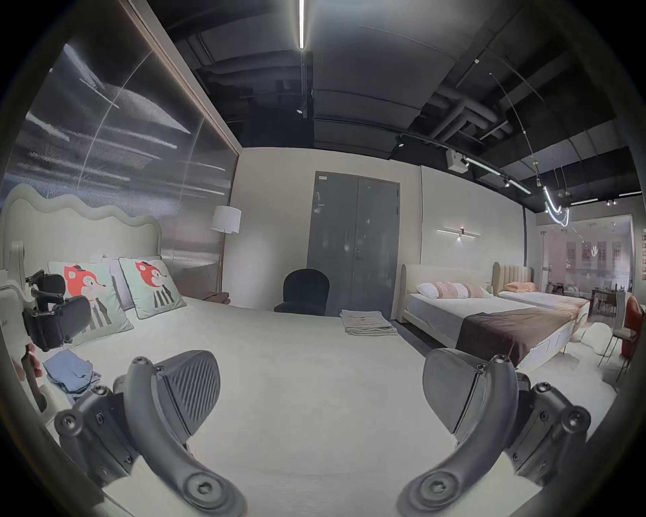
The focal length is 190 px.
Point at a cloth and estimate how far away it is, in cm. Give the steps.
Pixel: (360, 323)
Endpoints: (342, 322), (391, 324)
Size in the image = √((391 − 342)² + (324 − 322)²) = 49 px
Real size ≈ 29.7 cm
Distance = focal length × real size / size in the image = 190 × 29.7 / 49 = 115.2 cm
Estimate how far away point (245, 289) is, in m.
2.757
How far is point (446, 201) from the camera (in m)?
2.954
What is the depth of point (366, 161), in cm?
290.6
